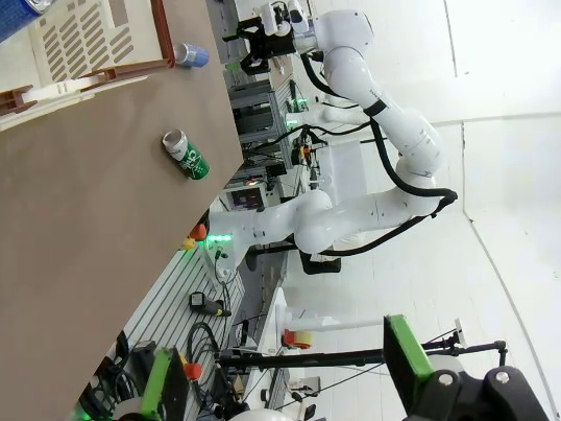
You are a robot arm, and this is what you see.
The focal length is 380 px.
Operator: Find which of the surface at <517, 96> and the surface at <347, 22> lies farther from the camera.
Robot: the surface at <517, 96>
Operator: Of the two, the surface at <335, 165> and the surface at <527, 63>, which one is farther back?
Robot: the surface at <527, 63>
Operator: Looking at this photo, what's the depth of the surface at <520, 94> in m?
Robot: approx. 2.90 m
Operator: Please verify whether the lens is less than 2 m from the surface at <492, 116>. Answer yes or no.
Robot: no
